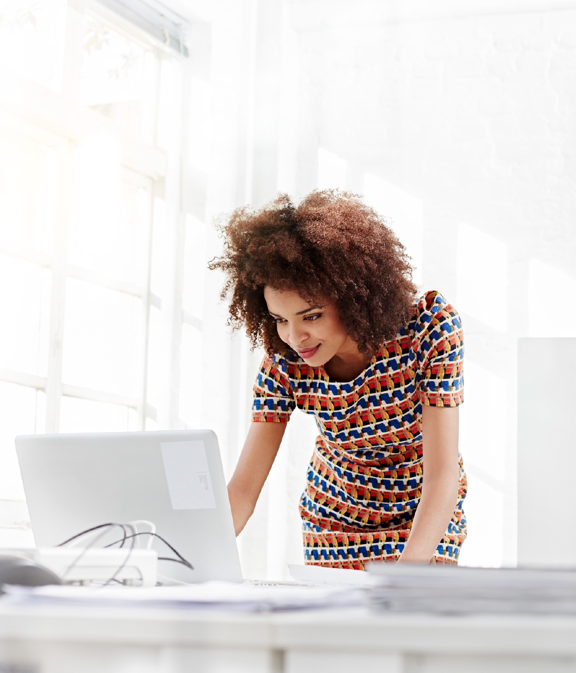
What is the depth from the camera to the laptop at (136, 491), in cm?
230.3
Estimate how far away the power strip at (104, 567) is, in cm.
194.7
